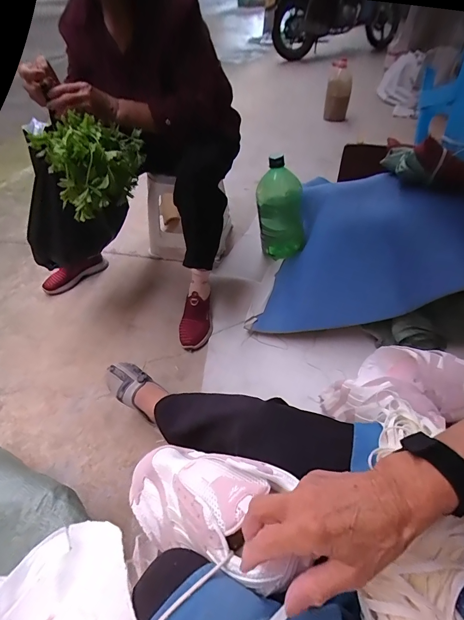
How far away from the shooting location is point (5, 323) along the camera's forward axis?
1.103 metres

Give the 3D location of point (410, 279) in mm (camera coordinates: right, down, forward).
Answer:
(654, -111, 1260)

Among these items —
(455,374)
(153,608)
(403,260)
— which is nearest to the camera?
(153,608)

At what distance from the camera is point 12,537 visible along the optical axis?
0.516 metres

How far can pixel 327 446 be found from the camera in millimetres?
408

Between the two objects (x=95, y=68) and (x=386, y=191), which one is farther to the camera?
(x=386, y=191)

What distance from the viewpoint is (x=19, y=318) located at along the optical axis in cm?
111.6

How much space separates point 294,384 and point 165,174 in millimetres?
824

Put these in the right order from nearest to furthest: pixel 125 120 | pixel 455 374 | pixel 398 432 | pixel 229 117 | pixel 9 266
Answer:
1. pixel 398 432
2. pixel 455 374
3. pixel 125 120
4. pixel 229 117
5. pixel 9 266

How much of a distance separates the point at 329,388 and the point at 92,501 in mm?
569

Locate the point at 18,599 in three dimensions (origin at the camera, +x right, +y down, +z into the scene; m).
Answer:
(-0.215, 0.291, 0.347)

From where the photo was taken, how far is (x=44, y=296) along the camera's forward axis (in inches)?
47.59

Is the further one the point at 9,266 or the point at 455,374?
the point at 9,266

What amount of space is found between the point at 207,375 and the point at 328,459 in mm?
549

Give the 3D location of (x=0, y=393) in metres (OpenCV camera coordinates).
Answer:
(-0.617, 0.222, 0.916)

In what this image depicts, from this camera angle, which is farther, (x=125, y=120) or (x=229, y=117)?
(x=229, y=117)

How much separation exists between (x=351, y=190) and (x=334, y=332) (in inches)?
20.87

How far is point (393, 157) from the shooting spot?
1.150m

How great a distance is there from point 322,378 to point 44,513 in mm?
667

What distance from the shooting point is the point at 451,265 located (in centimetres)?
117.3

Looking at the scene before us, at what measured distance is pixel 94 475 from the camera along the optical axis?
2.451ft

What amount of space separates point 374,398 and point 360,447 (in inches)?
12.27

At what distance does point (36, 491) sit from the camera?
21.97 inches
